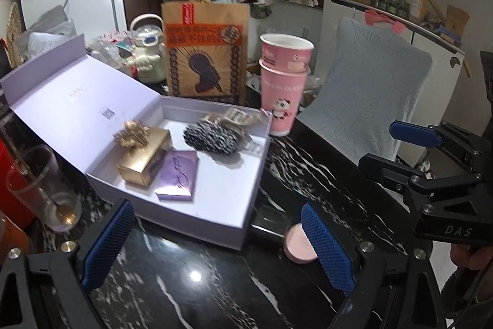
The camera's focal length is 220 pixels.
### Pulling the gold box at <139, 166> toward the side edge of the photo it's closest to: left or right?
Left.

### Splitting the image down the middle and listing items per half, on which half's list, left or right, does the lilac gift box at <75, 100> appear?
Left.

